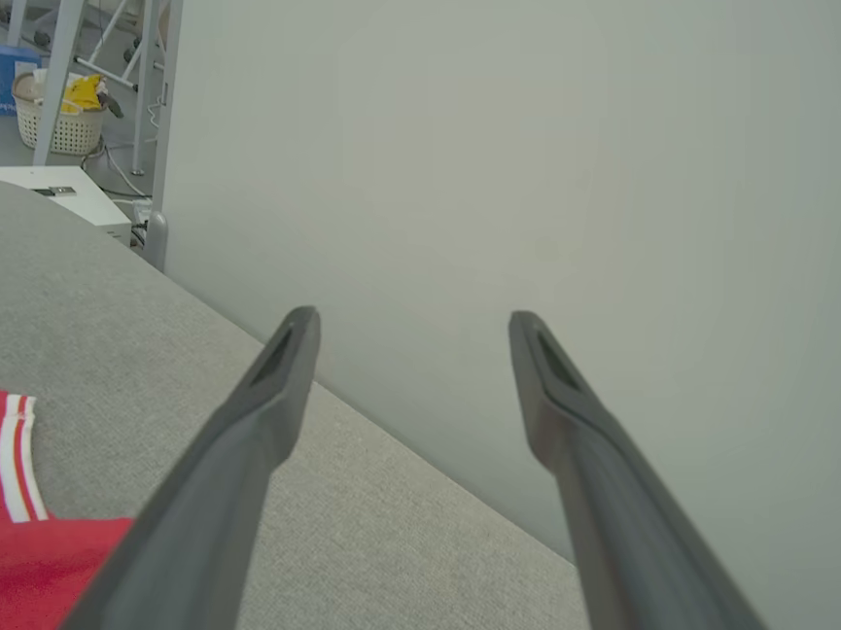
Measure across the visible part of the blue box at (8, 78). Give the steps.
True size ~ 20.9 cm
Opposite edges: (6, 114), (11, 46)
Size in pixels = sqrt((11 - 6)**2 + (114 - 46)**2) = 68 px
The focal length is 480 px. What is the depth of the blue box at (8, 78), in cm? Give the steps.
Distance from the camera = focal length * true size / size in pixels = 480 * 20.9 / 68 = 147.5 cm
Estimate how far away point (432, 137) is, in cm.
50.2
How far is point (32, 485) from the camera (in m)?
0.246
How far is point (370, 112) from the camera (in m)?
0.533
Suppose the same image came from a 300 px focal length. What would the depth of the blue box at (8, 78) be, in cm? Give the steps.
Distance from the camera = focal length * true size / size in pixels = 300 * 20.9 / 68 = 92.2 cm
